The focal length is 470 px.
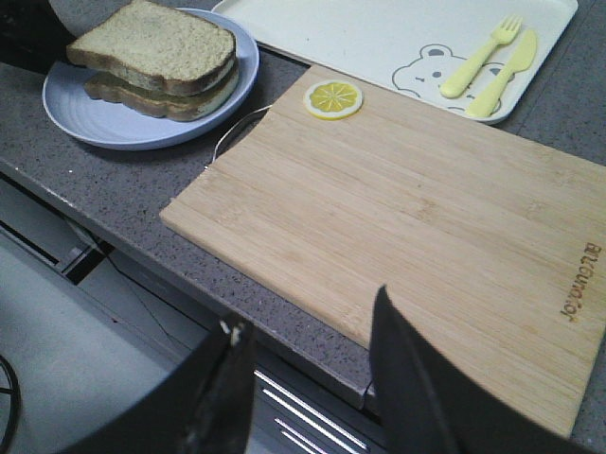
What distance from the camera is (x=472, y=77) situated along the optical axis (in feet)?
1.582

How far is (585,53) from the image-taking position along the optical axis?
508mm

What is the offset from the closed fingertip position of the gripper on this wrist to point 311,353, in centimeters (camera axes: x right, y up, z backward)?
(0.5, -6.5, -21.3)

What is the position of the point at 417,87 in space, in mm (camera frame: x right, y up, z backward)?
(122, 134, -489)

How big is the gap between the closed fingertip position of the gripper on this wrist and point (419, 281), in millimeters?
239

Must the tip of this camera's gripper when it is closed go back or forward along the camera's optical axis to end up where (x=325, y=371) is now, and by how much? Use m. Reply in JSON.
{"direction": "forward", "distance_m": 0.206}

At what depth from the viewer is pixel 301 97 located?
1.545 ft

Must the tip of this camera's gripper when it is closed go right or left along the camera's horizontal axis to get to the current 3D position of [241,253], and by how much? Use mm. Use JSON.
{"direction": "left", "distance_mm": 49}

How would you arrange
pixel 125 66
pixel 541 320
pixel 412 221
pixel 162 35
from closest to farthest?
pixel 541 320, pixel 412 221, pixel 125 66, pixel 162 35

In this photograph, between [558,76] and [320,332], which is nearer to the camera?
[320,332]

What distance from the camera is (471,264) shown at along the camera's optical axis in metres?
0.345

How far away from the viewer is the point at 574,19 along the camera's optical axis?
54.5cm

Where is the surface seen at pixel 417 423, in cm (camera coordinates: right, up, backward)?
(1.9, -3.4, -7.7)

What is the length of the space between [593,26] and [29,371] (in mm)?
1376

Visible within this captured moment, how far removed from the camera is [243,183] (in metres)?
0.408

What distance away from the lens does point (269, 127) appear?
0.449 meters

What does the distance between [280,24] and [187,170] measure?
0.250m

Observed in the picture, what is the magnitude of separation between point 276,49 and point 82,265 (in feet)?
1.294

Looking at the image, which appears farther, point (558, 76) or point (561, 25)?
point (561, 25)

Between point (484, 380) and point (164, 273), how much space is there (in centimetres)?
25.6

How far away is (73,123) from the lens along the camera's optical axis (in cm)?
47.6

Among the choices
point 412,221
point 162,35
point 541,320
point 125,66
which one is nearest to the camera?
point 541,320

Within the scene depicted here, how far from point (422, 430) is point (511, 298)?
0.936ft

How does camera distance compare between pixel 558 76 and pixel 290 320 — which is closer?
pixel 290 320

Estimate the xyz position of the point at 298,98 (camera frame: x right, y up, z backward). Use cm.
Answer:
(-0.1, 11.8, -47.0)

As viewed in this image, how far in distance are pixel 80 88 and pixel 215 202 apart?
24.0 cm

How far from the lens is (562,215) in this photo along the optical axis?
14.37 inches
